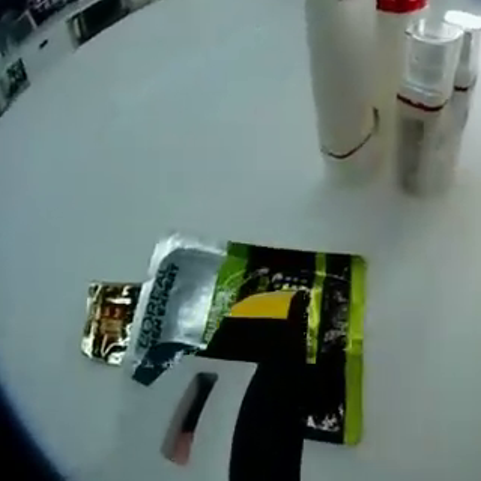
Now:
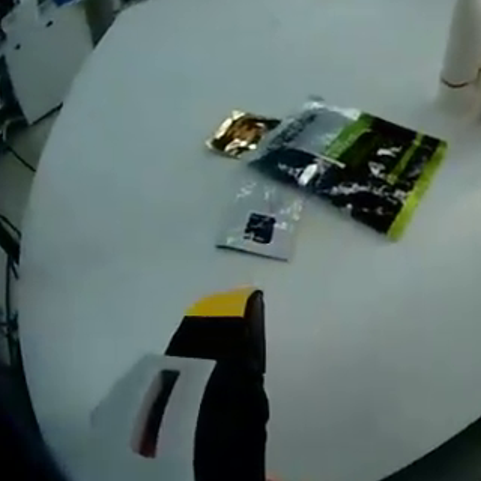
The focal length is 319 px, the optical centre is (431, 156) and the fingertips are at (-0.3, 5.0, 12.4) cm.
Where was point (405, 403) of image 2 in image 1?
out of view
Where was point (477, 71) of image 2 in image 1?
[372, 116]
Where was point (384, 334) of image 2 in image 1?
out of view
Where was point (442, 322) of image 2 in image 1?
out of view
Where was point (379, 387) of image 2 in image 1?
out of view
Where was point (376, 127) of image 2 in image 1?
[256, 261]
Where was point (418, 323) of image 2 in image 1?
out of view
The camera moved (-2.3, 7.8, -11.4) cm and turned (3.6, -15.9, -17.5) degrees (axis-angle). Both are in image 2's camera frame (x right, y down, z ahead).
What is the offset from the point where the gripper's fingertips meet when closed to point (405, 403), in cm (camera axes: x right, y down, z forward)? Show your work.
In image 1: out of view, so can't triangulate
Depth by eye ≈ 14.3 cm
Right of the camera ≈ -1.5 cm
Down from the camera ≈ 14.3 cm
Offset = (right, down, depth) - fingertips = (-1.5, 14.3, 14.3) - (-0.3, 5.0, 12.4) = (-1.2, 9.3, 1.9) cm
Is that point where the fingertips would close? no
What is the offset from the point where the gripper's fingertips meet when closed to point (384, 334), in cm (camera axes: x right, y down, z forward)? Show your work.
In image 1: out of view, so can't triangulate
Depth by eye ≈ 17.4 cm
Right of the camera ≈ -3.0 cm
Down from the camera ≈ 11.0 cm
Offset = (right, down, depth) - fingertips = (-3.0, 11.0, 17.4) - (-0.3, 5.0, 12.4) = (-2.7, 6.0, 5.0) cm
Is that point where the fingertips would close? no
